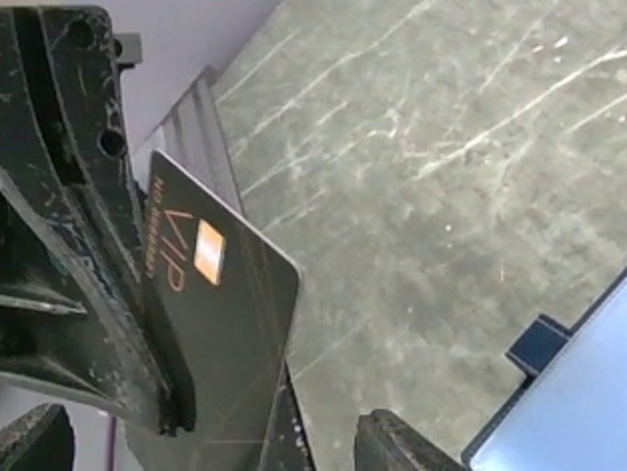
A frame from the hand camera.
Q: What's the length of the vector from the surface at x=345, y=159 to the surface at x=253, y=305?
[1] 2732 mm
[2] 354 mm
[3] 1383 mm
[4] 700 mm
A: [2] 354 mm
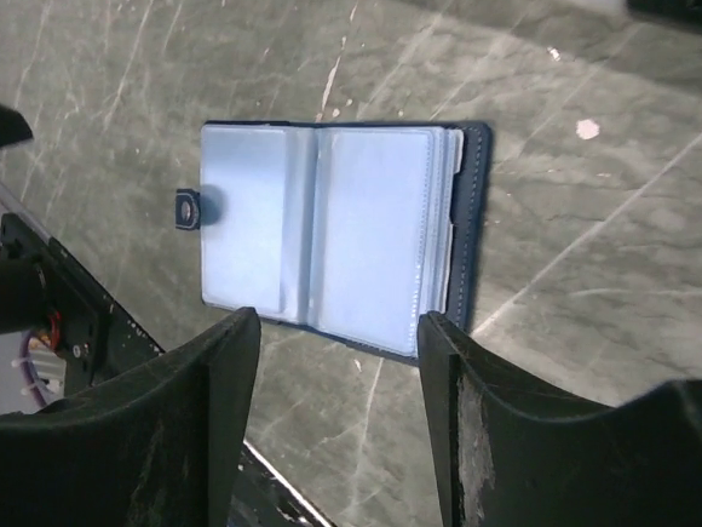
Q: What's the length of the vector from the surface at x=511, y=341 to the surface at x=363, y=339?
[1] 258 mm
[2] 64 mm
[3] 129 mm
[4] 517 mm
A: [2] 64 mm
